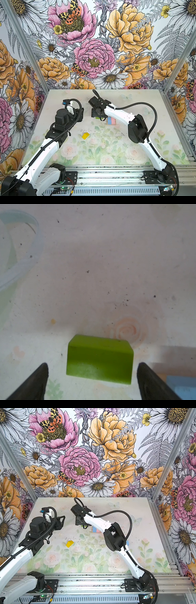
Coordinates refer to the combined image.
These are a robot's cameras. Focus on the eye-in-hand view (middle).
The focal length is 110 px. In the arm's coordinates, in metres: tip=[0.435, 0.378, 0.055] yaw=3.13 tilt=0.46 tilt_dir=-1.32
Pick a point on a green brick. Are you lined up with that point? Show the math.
Green brick: pixel (100, 360)
Going straight down, the gripper lands at: (93, 362)
Gap right in the picture ≈ 0.006 m
Gap up in the picture ≈ 0.002 m
Picture right, in the arm's axes = (cos(yaw), sin(yaw)) = (cos(3.13), sin(3.13)) = (-1.000, 0.012)
Picture up, in the arm's axes = (-sin(yaw), cos(yaw)) = (-0.012, -1.000)
Move = gap right × picture right + gap up × picture up = 0.006 × (-1.000, 0.012) + 0.002 × (-0.012, -1.000) = (-0.006, -0.002) m
Goal = tip + move = (0.435, 0.378) + (-0.006, -0.002) = (0.429, 0.376) m
Length of the move = √((-0.006)² + (-0.002)²) = 0.006 m
Lined up (within 0.02 m)? 0.006 < 0.02, so yes
